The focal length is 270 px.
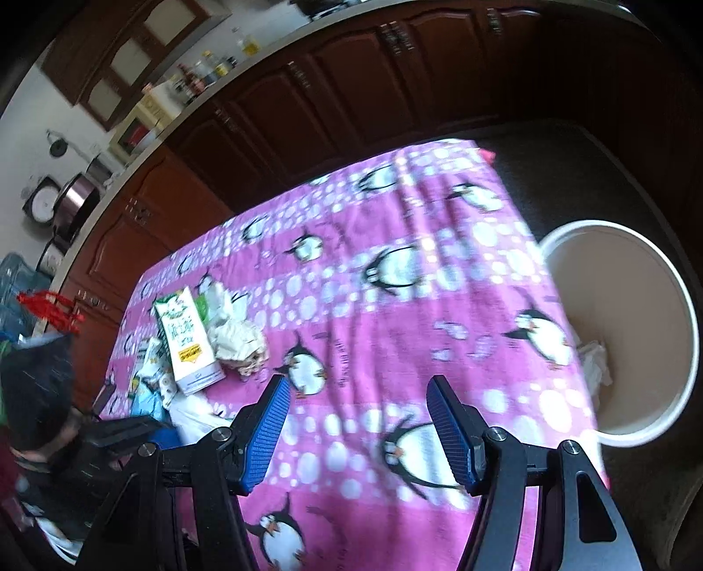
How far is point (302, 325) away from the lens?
0.805 ft

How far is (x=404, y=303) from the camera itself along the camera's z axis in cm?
20.6

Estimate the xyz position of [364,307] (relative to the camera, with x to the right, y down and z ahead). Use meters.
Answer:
(0.008, -0.005, 0.223)

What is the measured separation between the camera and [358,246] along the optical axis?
259 millimetres

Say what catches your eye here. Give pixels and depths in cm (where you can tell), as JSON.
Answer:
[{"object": "milk carton", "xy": [187, 341], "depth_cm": 23.7}, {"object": "cream trash bucket", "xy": [650, 422]}, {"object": "crumpled brown paper ball", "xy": [237, 343], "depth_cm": 22.0}]

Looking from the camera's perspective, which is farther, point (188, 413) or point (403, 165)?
point (403, 165)

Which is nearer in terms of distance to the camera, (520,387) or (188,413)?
(520,387)

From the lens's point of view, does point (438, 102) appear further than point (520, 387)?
Yes

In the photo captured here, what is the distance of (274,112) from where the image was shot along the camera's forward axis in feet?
3.056

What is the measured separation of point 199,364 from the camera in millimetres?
226

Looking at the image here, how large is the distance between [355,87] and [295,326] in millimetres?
1125

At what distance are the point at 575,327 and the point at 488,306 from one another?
39.2cm

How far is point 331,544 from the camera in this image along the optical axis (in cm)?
11.1

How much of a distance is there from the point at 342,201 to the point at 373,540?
0.324 m

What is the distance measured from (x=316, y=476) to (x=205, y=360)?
0.491 feet

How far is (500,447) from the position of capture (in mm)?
66

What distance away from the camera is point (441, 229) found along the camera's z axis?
0.730ft

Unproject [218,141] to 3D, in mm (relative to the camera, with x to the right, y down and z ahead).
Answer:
(-668, -846, 1018)
